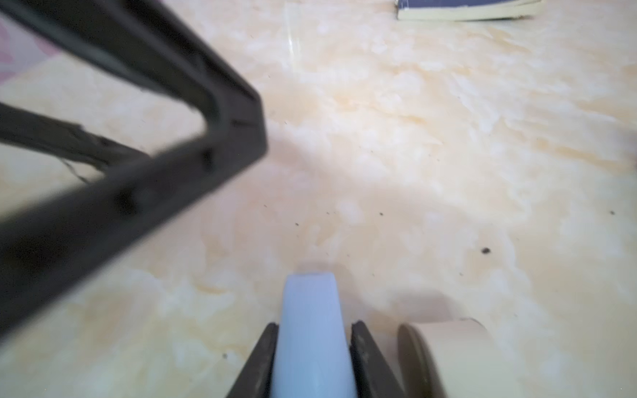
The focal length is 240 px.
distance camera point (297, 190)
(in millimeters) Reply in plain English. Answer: Its depth is about 147 mm.
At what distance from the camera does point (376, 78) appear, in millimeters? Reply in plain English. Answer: 200 mm or so.
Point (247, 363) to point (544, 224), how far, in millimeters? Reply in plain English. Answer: My estimate is 155 mm.
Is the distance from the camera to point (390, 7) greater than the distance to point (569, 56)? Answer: Yes
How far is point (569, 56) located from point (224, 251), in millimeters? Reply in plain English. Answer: Around 302 mm, point to point.
